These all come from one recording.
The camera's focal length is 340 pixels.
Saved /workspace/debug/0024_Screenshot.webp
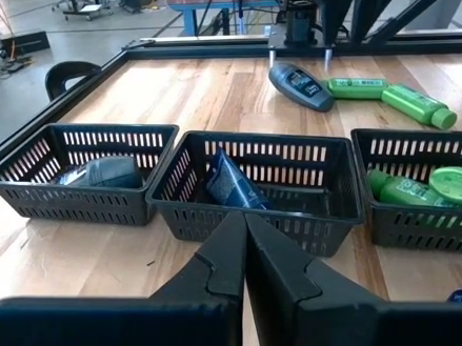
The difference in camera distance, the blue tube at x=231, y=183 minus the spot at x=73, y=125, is -0.061 meters.
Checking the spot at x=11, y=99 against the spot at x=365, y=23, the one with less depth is the spot at x=365, y=23.
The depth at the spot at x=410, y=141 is 0.323 meters.
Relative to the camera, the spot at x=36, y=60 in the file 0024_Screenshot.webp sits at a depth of 4.320 meters.
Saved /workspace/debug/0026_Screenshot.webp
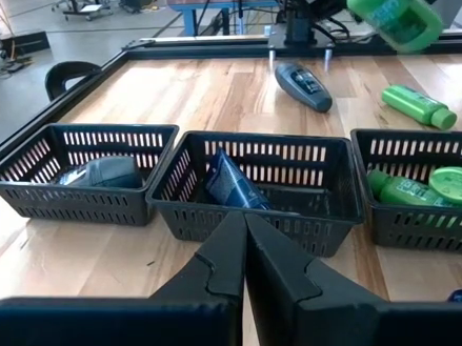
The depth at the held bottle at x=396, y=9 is 0.270 meters.
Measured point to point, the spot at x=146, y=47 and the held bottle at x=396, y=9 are 0.636 meters apart.
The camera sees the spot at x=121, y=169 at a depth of 0.322 meters.
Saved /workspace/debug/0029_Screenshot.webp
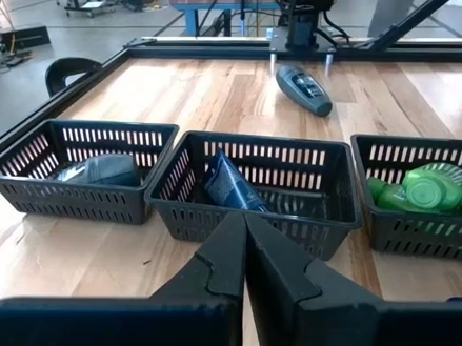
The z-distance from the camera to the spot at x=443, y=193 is 0.254 meters.
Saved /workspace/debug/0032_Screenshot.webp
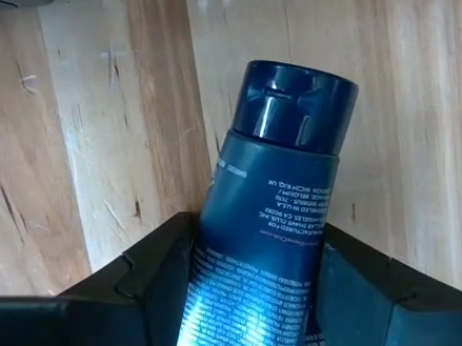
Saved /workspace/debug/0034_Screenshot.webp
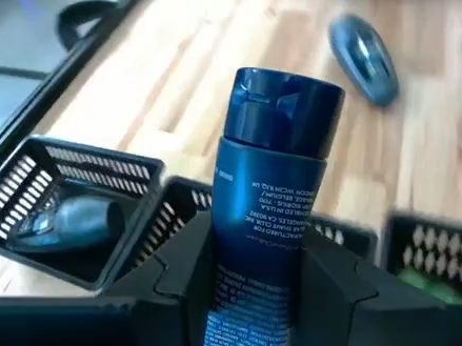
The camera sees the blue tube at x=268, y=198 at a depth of 0.081 meters.
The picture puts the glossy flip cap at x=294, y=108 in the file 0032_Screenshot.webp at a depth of 0.078 meters.
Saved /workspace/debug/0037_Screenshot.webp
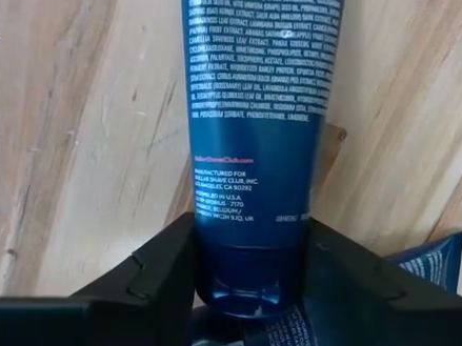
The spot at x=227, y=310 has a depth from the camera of 0.090 meters.
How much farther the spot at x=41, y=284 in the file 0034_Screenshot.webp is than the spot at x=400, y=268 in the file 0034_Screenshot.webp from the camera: 0.051 meters.
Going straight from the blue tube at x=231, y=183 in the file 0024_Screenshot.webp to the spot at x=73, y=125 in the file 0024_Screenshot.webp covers 0.195 meters.
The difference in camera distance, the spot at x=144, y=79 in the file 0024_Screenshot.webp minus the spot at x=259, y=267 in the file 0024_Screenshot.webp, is 0.568 meters.
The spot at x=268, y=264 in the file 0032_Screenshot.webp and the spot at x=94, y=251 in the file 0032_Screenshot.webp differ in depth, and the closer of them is the spot at x=268, y=264 in the file 0032_Screenshot.webp.
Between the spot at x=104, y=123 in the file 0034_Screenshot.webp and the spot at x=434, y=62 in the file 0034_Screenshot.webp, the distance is 0.383 meters.
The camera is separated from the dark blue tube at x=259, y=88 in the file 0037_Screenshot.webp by 0.078 meters.
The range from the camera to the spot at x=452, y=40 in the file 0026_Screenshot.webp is 0.684 meters.
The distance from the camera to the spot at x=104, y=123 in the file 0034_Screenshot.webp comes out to 0.403 meters.
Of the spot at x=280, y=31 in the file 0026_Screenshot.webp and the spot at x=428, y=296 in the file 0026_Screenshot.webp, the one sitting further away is the spot at x=280, y=31 in the file 0026_Screenshot.webp.
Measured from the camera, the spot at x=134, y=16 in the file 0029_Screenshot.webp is 5.622 meters away.
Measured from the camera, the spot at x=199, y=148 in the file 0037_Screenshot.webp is 0.086 meters away.
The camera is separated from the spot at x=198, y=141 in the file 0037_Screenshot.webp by 0.085 meters.
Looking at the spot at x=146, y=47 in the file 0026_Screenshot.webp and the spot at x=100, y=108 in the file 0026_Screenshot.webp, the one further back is the spot at x=146, y=47 in the file 0026_Screenshot.webp.
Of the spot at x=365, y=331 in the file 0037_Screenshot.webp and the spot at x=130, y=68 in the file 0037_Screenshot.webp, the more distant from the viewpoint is the spot at x=130, y=68 in the file 0037_Screenshot.webp.
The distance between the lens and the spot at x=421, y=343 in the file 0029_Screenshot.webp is 0.037 meters.
